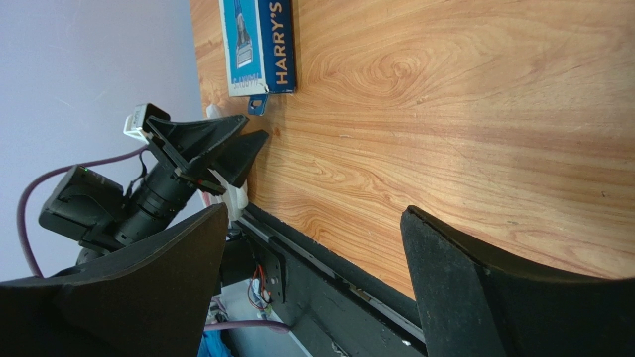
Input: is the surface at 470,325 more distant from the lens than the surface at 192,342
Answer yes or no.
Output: no
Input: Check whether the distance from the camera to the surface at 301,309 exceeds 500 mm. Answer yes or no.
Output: no
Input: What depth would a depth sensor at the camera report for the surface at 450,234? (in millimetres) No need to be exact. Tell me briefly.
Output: About 105 mm from the camera.
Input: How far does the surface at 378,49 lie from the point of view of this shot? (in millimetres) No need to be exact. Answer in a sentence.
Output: Its depth is about 227 mm.
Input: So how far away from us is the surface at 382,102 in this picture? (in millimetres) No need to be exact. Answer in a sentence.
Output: Its depth is about 233 mm.
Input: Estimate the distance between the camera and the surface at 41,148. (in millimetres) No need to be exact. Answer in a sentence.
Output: The camera is 589 mm from the surface at 41,148.
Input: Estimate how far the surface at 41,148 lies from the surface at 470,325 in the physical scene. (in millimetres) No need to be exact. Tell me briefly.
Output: Just about 751 mm.
